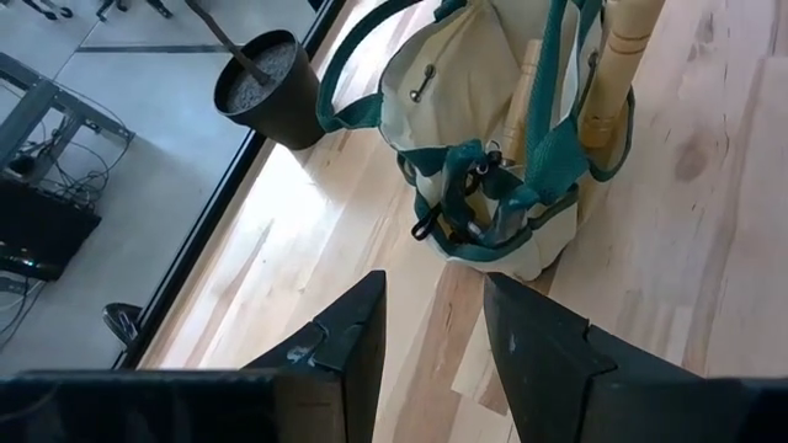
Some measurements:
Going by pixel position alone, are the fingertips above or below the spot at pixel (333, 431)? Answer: Above
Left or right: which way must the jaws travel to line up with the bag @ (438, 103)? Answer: Right
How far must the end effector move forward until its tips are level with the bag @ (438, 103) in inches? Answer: Approximately 8 in
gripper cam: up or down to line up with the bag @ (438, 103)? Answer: Up
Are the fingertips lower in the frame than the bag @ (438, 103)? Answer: Yes
